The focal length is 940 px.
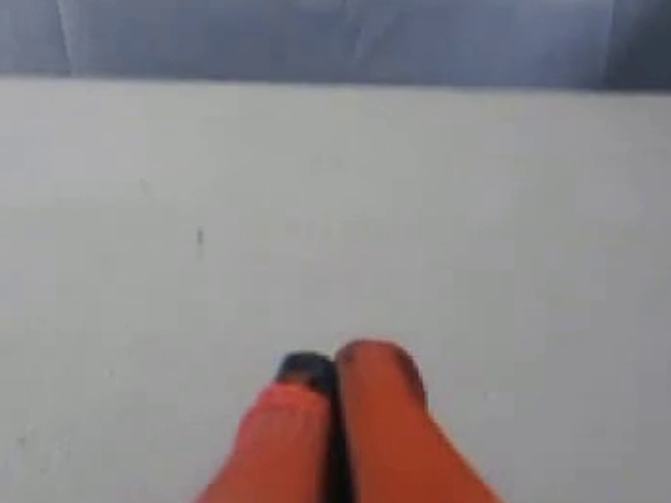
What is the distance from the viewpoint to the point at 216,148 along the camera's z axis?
63.9cm

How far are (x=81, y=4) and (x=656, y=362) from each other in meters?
0.550

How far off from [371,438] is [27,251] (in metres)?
0.492

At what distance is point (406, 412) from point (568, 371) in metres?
0.409

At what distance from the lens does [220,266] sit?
545mm

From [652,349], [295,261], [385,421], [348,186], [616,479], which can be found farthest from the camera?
[348,186]

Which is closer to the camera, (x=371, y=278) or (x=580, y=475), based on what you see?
(x=580, y=475)

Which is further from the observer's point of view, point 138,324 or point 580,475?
point 138,324

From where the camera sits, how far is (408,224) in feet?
1.905

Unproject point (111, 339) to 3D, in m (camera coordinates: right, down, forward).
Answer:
(-0.117, 0.046, 0.500)

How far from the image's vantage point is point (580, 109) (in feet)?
2.263

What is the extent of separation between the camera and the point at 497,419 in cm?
46.6

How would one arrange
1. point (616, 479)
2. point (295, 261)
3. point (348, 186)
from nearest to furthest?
1. point (616, 479)
2. point (295, 261)
3. point (348, 186)

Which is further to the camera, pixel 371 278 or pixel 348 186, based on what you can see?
pixel 348 186

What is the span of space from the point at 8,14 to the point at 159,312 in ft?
1.356

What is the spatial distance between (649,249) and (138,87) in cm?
37.9

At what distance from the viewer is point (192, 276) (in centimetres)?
53.9

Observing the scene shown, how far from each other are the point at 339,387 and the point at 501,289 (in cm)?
44.1

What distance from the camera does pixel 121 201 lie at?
590 mm

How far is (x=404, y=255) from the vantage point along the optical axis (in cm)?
55.9

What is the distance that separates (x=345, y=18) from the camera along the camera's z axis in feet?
2.580

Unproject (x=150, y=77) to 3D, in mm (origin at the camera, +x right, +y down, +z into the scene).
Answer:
(-166, -155, 831)

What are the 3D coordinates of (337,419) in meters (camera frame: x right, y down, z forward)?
(0.000, 0.018, 0.101)
